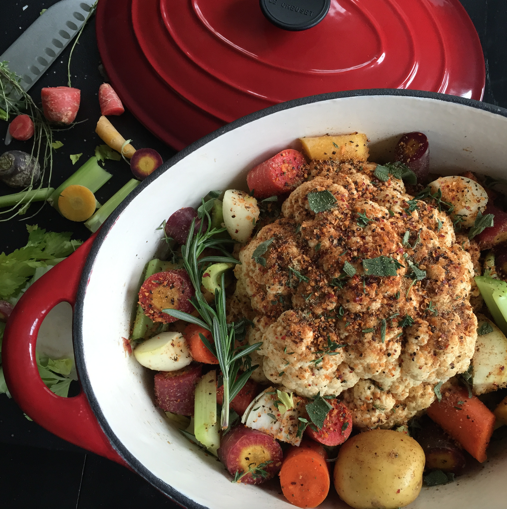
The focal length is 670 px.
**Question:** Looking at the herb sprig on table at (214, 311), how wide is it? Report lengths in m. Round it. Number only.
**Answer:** 0.04

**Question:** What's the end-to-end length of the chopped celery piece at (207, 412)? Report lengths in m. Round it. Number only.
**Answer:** 0.05

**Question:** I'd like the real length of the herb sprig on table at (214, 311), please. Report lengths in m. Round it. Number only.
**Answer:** 0.15

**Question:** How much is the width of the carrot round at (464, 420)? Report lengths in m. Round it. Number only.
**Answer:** 0.03

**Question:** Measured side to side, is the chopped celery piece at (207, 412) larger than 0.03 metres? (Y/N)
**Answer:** N

